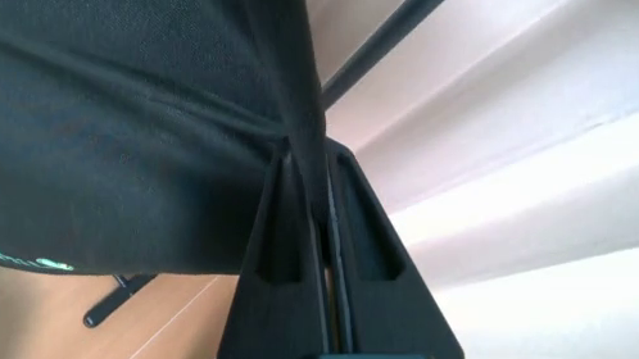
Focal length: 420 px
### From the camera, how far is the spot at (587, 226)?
0.555 metres.

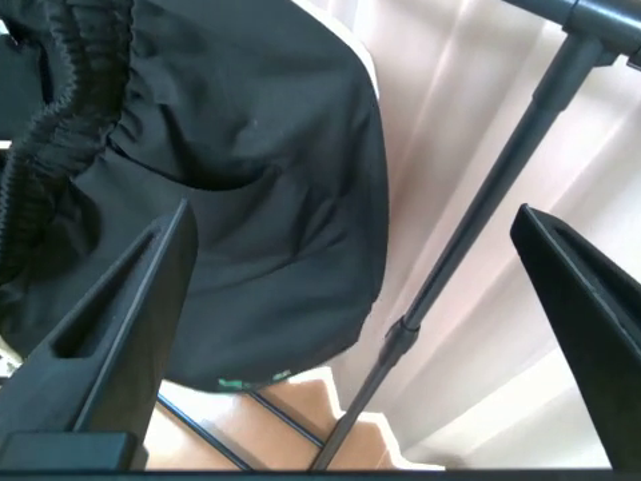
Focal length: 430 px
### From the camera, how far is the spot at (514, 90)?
0.466 metres.

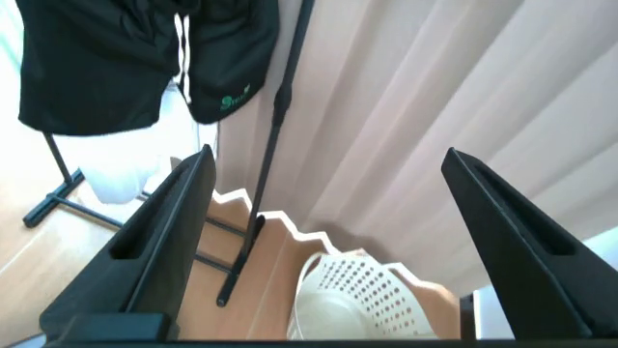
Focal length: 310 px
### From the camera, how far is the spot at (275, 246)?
1.279 metres.

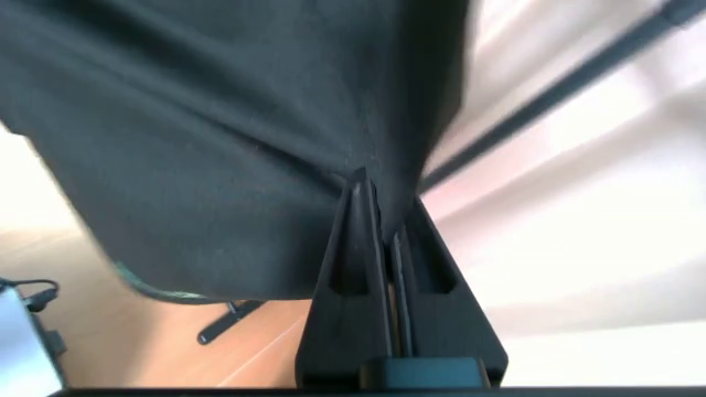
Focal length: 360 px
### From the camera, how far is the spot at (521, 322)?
0.718 metres.

